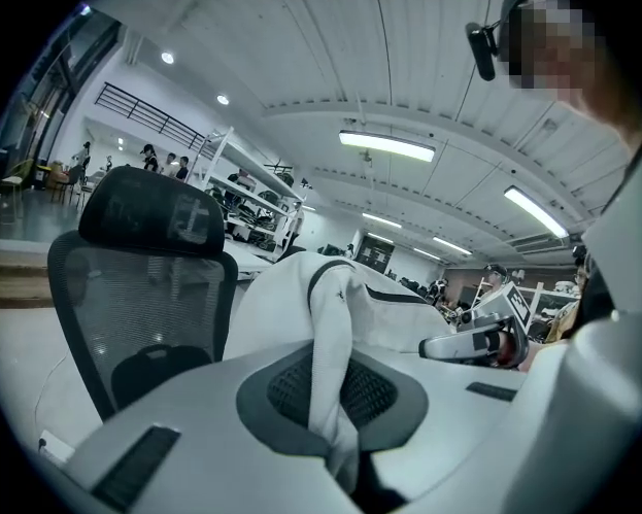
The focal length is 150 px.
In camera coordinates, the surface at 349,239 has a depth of 509 cm.
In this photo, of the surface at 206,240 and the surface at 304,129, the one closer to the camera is the surface at 206,240.
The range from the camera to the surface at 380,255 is 532 cm.
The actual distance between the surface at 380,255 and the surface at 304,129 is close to 445 cm.
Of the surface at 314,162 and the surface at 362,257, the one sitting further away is the surface at 362,257.
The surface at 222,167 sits 577 cm from the camera.
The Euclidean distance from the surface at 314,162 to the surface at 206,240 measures 381 cm.
